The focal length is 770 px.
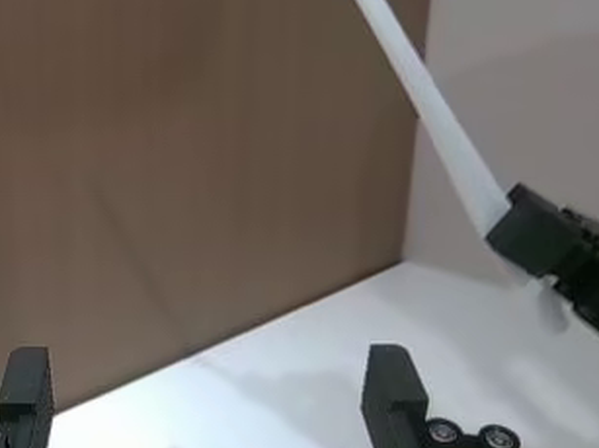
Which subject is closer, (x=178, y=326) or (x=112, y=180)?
(x=112, y=180)

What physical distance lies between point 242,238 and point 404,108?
0.815 feet

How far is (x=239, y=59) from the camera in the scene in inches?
22.35

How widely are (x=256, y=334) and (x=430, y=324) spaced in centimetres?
16.0

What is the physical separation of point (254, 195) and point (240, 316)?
0.11 m

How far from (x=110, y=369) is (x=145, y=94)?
0.20 metres

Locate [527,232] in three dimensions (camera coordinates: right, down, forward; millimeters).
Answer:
(62, 2, 224)

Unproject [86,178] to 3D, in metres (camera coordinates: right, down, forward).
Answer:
(-0.136, -0.029, 0.479)

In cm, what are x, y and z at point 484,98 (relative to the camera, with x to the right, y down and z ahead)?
(17.5, -12.1, 77.4)

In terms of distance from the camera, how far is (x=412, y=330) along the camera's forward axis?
70.6cm

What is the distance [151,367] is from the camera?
587mm

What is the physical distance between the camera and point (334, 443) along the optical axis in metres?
0.53

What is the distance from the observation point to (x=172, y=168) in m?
0.54

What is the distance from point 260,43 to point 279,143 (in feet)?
0.29

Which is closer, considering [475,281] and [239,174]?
[239,174]

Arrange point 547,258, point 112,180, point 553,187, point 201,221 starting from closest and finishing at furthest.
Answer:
1. point 547,258
2. point 112,180
3. point 201,221
4. point 553,187

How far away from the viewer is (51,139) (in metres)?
0.45

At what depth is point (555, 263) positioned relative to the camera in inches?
8.90

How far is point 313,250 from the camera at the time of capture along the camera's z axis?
722mm

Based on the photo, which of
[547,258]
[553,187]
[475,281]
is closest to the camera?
[547,258]

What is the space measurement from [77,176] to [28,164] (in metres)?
0.04

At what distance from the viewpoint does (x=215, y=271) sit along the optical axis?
0.61 metres

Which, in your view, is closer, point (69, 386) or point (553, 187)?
point (69, 386)
